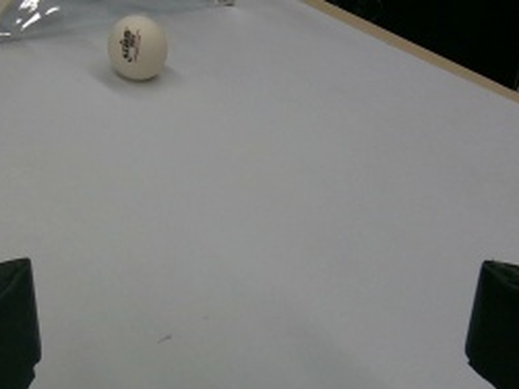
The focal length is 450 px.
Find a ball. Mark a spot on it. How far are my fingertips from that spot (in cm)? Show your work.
Where the fingertips would meet: at (249, 274), depth ≈ 11.2 cm
Ball: at (139, 48), depth ≈ 28.5 cm
Forward = object depth - fingertip depth = 28.5 - 11.2 = 17.3 cm
Right of the fingertips ≈ -5.6 cm
Down from the fingertips ≈ -13.3 cm
Distance = √(forward² + right² + down²) = √(17.3² + (-5.6)² + (-13.3)²) = 22.5 cm
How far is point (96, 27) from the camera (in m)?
0.357
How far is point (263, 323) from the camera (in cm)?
18.7
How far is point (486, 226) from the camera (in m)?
0.258
